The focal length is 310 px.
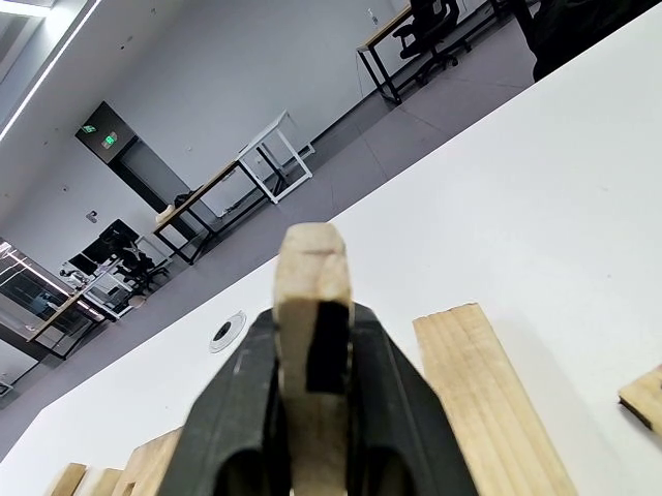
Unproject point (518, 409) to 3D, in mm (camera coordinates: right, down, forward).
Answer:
(74, 52, 121)

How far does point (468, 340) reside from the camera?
0.504 ft

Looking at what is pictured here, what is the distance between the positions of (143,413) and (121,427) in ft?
0.135

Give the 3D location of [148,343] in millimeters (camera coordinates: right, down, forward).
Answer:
(-321, 126, 567)

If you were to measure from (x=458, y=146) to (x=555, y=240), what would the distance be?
7.82 inches

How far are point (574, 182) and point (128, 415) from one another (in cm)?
53.5

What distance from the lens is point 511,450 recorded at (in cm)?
11.2

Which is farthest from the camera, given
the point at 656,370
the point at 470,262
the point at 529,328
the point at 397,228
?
the point at 397,228

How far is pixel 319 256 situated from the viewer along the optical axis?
6.5cm

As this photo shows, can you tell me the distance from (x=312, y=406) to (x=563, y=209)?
0.747 feet

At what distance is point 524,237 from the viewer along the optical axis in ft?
0.702

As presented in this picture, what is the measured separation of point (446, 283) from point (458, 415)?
11.7cm

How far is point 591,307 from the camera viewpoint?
6.15 inches

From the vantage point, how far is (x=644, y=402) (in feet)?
0.371

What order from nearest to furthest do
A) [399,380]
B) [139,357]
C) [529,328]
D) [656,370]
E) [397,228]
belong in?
1. [399,380]
2. [656,370]
3. [529,328]
4. [397,228]
5. [139,357]

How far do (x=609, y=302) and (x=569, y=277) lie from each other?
0.082 ft

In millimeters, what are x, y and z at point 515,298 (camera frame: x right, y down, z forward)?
(111, 15, 186)

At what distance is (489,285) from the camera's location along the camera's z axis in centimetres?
20.4

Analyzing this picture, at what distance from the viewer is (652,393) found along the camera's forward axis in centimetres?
11.4

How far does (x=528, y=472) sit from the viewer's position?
105 millimetres

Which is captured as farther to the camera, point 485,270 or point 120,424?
point 120,424

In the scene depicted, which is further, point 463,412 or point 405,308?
point 405,308
